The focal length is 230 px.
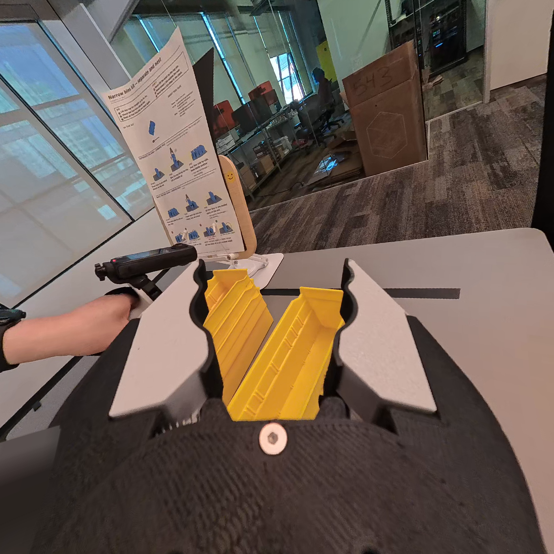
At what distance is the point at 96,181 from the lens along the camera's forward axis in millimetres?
2816

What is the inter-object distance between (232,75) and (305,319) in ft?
19.99

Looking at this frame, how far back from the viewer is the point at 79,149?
2702mm

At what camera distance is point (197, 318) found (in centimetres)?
9.4

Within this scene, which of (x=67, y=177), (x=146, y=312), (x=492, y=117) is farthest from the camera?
(x=67, y=177)

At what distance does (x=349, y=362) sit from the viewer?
7.1cm

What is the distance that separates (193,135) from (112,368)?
0.56 meters

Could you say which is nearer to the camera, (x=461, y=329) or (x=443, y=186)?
(x=461, y=329)

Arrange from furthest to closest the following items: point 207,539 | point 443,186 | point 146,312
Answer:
point 443,186
point 146,312
point 207,539

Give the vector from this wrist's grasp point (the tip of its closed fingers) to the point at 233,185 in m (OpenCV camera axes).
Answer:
(-0.092, -0.185, 0.349)

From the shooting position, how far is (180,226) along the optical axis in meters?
0.66

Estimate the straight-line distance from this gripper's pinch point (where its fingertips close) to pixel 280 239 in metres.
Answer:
2.38

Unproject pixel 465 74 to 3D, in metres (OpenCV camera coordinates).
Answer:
(3.031, -3.253, 3.736)

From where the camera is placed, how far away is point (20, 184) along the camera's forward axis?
2.31m

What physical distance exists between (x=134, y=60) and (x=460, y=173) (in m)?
3.82

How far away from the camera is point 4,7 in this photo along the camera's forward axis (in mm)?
2216

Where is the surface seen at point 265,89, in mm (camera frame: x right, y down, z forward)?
(-223, -3766, 4657)

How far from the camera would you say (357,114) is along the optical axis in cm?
224.9

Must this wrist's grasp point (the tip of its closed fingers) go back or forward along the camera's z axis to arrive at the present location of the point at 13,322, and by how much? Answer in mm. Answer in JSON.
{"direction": "forward", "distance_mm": 108}

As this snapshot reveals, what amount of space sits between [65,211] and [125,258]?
10.416ft

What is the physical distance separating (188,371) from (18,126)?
373.3 cm

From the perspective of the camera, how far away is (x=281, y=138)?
487.7 cm

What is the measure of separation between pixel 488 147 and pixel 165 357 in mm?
2890

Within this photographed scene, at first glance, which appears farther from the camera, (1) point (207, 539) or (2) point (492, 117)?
(2) point (492, 117)

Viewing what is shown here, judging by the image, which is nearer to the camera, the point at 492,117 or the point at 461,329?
the point at 461,329

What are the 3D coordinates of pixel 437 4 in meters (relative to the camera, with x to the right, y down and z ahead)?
(2.689, -4.560, 3.893)

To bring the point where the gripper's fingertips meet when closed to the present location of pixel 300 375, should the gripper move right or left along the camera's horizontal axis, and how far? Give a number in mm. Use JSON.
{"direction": "right", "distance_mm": 43}
